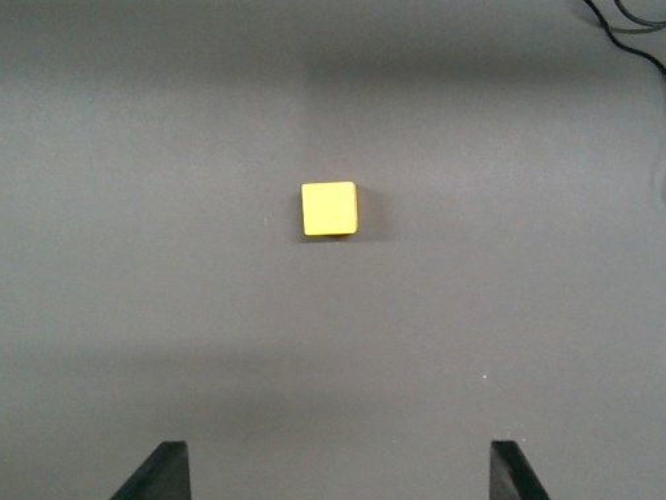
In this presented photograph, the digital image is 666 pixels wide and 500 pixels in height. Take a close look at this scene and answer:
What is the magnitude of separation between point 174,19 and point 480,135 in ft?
1.11

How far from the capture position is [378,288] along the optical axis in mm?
552

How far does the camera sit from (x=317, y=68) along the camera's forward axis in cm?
54.1

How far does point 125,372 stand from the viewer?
58.6 centimetres

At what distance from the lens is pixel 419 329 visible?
55.1 centimetres

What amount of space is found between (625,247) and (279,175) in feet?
1.23

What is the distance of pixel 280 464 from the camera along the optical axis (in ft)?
1.90

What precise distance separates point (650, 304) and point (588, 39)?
11.18 inches

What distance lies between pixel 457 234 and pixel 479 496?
30.0 cm

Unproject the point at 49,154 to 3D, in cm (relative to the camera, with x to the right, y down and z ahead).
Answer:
(-30.5, -10.3, 57.5)

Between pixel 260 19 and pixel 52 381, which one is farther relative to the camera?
pixel 52 381

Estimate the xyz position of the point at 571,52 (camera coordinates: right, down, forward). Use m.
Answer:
(0.242, -0.201, 0.516)

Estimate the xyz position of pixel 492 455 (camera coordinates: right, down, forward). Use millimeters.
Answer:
(46, 59, 141)

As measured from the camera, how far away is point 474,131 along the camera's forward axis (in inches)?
20.90

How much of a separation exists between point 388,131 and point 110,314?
1.197ft

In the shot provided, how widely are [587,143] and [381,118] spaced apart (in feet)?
0.70

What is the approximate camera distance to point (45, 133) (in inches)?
22.60

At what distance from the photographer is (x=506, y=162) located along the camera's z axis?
53.0cm

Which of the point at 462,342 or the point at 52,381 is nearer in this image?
the point at 462,342

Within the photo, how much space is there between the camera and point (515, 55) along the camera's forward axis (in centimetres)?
52.2

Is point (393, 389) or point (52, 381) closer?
point (393, 389)
